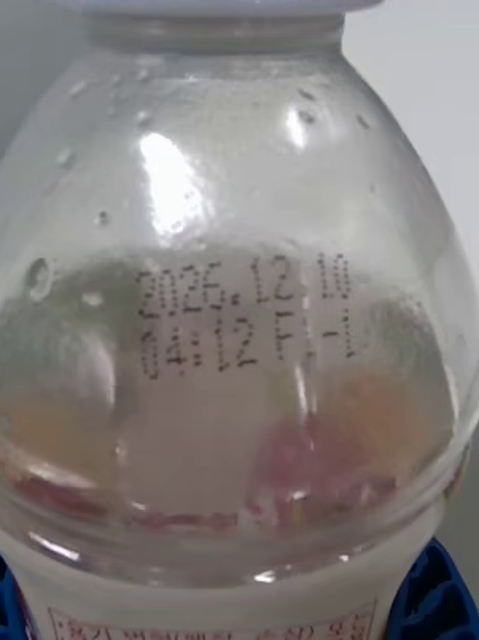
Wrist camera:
Where along the depth axis is point <460, 109>, counting from the camera? Measure in centimetres. -> 65.1 cm.
For point <34, 62> and point <390, 74>, whose distance to the camera is larger? -> Point <34, 62>.
What distance is point <414, 37> from the camera at? Measure in centimetres. -> 73.0 cm.
What depth would a depth sensor at the camera report for point <462, 75>? Measure in centimetres. -> 68.0 cm.
Let me know whether point <430, 123> is farther from the camera than 200 cm. -> No.
What's the camera depth reading for point <470, 152>? Measure in centimetres. -> 61.6 cm.
